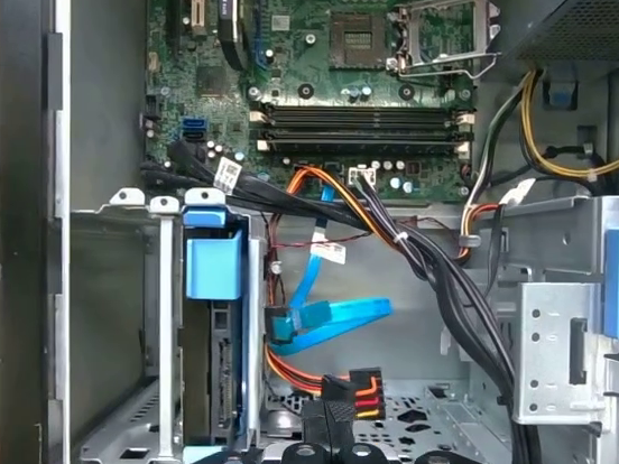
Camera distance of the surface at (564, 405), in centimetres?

19 cm

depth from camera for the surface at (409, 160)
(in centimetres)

33 cm

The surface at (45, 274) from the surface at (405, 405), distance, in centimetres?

25 cm

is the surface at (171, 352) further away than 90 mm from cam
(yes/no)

yes

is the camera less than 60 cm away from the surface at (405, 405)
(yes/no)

yes

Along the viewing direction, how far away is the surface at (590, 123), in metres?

0.35 m

